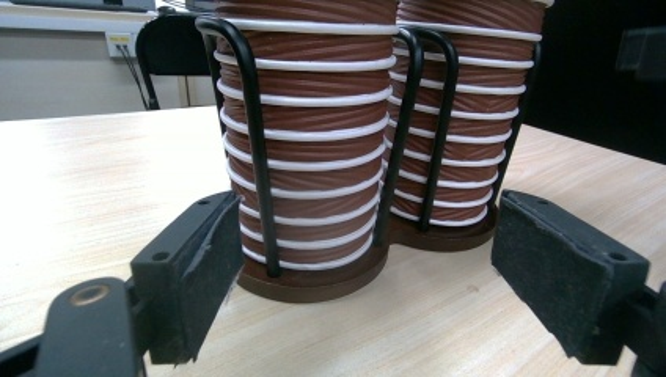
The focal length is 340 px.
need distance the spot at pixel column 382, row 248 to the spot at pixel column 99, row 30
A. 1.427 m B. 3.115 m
A
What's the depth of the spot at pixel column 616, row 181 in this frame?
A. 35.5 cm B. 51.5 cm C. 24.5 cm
A
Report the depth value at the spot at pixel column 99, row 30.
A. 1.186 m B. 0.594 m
A
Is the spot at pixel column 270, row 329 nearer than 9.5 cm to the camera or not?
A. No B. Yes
A
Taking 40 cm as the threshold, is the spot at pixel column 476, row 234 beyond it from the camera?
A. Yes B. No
B
